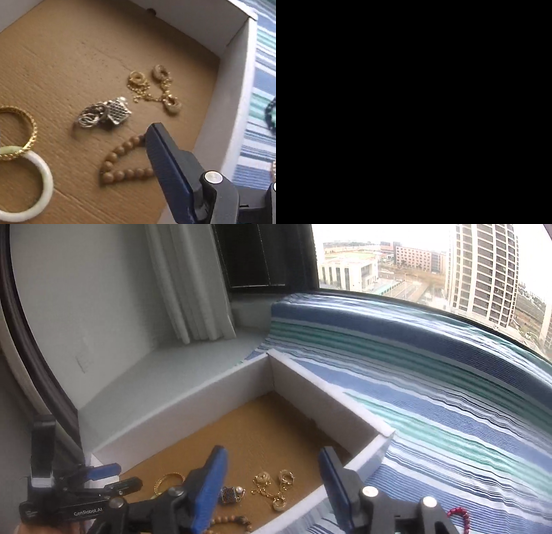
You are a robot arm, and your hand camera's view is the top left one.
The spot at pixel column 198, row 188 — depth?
Approx. 8.2 centimeters.

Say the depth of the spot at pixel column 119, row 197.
Approx. 25.3 centimeters.

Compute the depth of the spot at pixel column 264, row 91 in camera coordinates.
Approx. 42.3 centimeters.

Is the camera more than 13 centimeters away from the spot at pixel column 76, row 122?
Yes.

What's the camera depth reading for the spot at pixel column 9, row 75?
Approx. 26.1 centimeters.

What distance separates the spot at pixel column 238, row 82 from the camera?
Approx. 27.4 centimeters.

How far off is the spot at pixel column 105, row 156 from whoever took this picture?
Approx. 26.6 centimeters.

